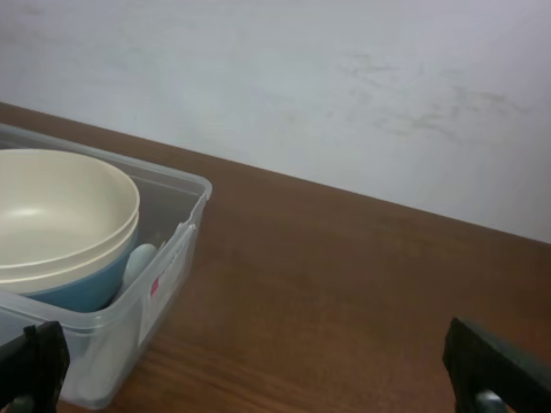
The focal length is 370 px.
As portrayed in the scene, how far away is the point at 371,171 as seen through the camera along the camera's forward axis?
24.65 inches

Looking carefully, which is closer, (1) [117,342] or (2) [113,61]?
(1) [117,342]

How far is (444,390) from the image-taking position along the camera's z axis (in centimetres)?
31.3

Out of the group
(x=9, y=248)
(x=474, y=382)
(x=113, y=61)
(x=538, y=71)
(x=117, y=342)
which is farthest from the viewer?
(x=113, y=61)

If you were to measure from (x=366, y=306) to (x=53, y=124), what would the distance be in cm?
59.1

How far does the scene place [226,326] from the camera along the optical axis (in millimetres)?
315

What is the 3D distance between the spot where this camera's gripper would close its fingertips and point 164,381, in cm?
20.2

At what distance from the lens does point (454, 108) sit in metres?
0.57

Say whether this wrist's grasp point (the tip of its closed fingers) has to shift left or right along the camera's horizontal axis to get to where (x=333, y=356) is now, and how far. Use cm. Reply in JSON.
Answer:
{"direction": "right", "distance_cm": 5.6}

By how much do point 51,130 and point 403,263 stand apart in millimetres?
586

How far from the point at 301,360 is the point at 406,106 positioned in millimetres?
425

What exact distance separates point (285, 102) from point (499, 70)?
302mm

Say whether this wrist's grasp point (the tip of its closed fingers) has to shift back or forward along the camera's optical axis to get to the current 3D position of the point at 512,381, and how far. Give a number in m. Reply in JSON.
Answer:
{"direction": "back", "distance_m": 0.020}

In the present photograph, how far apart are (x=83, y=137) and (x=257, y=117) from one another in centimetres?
29.6

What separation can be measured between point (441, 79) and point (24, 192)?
21.53 inches

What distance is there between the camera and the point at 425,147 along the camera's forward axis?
1.959 ft

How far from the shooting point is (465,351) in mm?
90

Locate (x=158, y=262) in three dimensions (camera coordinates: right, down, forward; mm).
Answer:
(-72, 34, 226)

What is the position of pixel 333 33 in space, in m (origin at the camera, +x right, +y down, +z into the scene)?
(0.083, -0.250, 0.544)

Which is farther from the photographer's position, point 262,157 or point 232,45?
point 262,157

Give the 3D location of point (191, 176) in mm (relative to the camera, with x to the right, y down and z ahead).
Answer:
(-76, -27, 329)

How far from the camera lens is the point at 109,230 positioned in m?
0.32

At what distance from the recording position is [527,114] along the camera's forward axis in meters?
0.56

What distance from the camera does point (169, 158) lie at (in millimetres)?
597

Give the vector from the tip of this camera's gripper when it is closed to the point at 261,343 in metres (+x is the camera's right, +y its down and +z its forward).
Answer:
(-0.005, 0.079, 0.214)

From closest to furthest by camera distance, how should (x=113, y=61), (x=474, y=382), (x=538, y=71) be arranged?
(x=474, y=382), (x=538, y=71), (x=113, y=61)

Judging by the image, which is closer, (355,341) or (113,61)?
(355,341)
